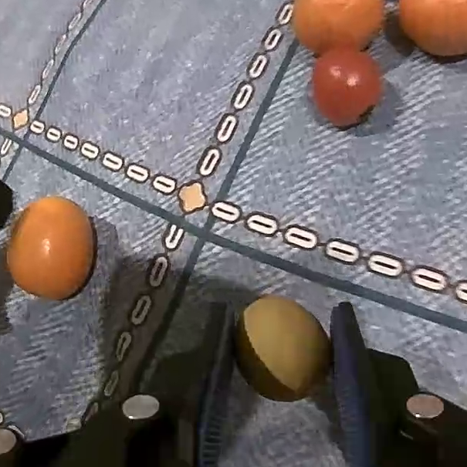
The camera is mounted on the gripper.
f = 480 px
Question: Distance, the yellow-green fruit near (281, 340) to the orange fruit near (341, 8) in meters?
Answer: 0.125 metres

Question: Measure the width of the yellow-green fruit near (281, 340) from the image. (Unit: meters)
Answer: 0.025 metres

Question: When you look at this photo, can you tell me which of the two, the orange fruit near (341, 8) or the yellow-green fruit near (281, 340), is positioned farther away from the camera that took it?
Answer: the orange fruit

